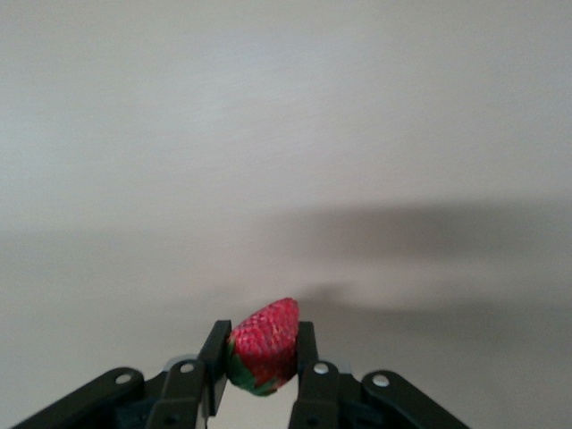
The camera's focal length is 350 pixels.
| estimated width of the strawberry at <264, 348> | 2.6 centimetres |
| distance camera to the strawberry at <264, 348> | 13.0 centimetres |
